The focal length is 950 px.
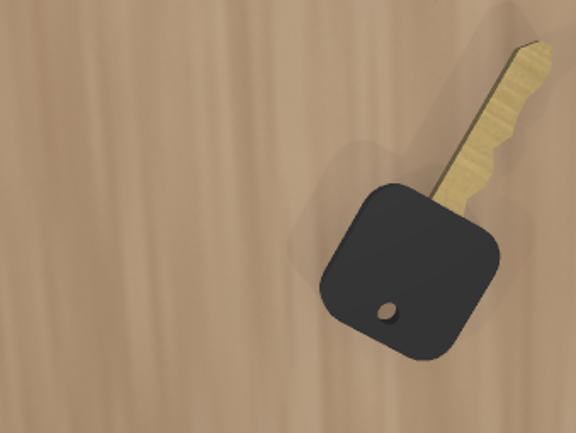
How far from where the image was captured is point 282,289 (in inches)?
6.69

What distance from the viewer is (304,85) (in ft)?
0.540

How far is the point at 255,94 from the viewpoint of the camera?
0.164 metres

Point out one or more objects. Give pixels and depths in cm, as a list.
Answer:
- key (430, 235): 16.7 cm

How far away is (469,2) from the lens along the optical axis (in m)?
0.165

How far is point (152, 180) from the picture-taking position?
6.49 inches

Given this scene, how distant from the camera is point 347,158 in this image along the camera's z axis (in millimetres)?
167

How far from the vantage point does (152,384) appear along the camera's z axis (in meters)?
0.171
